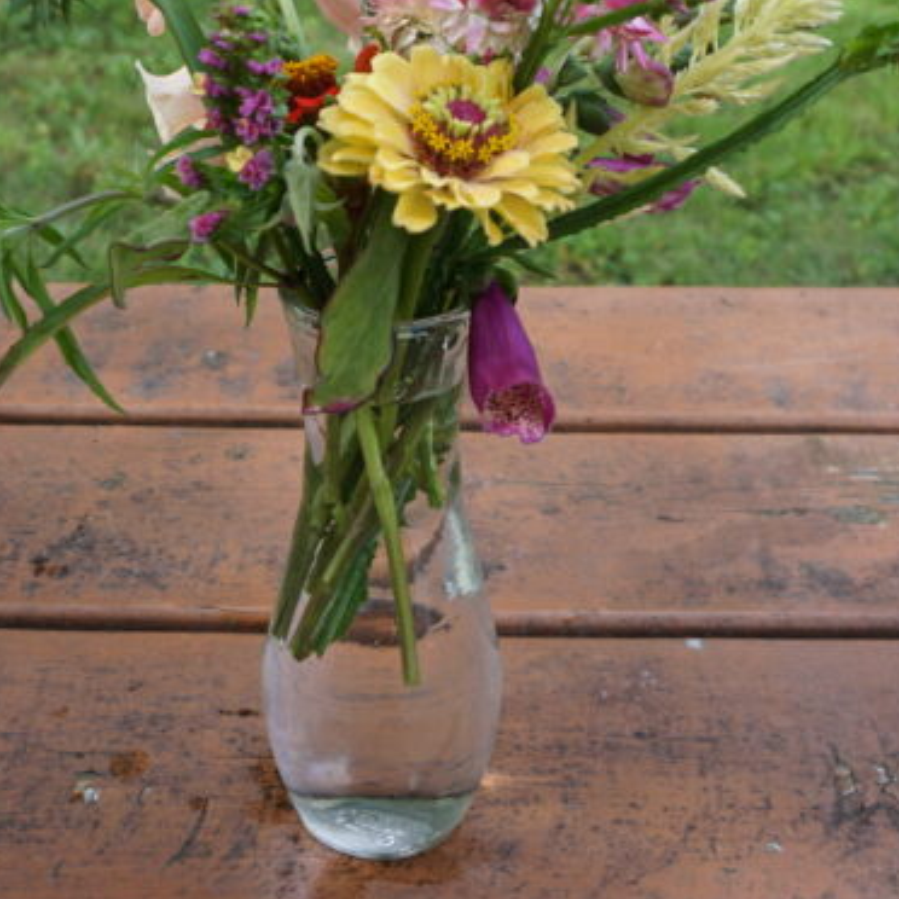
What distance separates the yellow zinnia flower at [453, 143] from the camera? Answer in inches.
approximately 29.7 in
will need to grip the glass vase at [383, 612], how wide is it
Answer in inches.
approximately 2.9 in
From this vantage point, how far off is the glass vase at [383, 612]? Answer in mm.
approximately 863 mm
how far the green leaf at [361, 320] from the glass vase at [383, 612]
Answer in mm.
approximately 129 mm
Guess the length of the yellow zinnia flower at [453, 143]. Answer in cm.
approximately 7.8 cm
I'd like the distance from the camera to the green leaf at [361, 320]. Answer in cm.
approximately 78.4 cm
